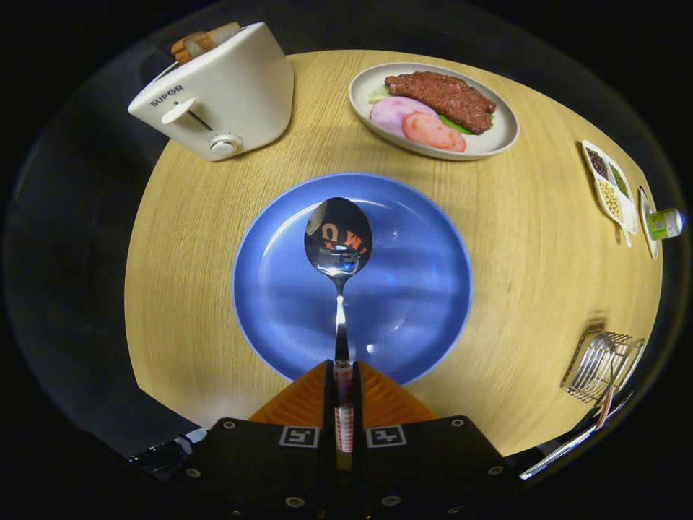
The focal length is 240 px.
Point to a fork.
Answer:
[569,444]

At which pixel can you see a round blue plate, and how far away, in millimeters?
[410,303], 193 millimeters

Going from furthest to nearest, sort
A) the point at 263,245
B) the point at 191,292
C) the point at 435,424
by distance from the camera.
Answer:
1. the point at 191,292
2. the point at 263,245
3. the point at 435,424

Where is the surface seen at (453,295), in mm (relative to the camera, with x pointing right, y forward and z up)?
(89, 180, -32)

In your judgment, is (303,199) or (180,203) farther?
(180,203)

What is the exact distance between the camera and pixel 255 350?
17.8 cm

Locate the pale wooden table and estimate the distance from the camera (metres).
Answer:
[525,238], 0.190 metres

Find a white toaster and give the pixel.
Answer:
(222, 90)

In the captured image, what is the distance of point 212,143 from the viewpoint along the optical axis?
18.6 centimetres

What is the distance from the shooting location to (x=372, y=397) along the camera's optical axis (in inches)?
3.62

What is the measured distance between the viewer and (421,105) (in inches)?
8.11

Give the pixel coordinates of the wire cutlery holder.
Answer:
[600, 365]

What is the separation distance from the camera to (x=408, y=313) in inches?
7.57

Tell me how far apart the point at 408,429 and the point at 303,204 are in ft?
0.648

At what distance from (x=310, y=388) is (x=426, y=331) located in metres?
0.121

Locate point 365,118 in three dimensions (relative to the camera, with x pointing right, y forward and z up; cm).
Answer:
(1.9, 19.5, 16.1)

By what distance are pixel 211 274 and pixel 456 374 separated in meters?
0.281

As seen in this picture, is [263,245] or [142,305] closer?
[263,245]

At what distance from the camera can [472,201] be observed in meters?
0.202

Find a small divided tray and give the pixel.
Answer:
(610, 189)

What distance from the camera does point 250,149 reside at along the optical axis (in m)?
0.223

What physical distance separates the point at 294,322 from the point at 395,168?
19.4 centimetres

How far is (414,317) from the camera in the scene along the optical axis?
0.191 m
